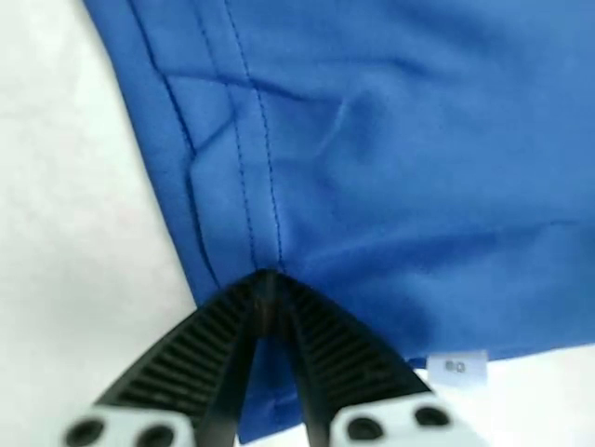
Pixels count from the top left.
Can you tell me whether pixel x=210, y=327 or pixel x=357, y=223 is closer to the camera?
Answer: pixel x=210, y=327
Can you tell how far pixel x=383, y=135 is from the camera?
Answer: 4.7 inches
distance from pixel x=150, y=290 to pixel x=272, y=297?
Answer: 1.6 inches
i need the depth for pixel x=150, y=290
Answer: 5.1 inches
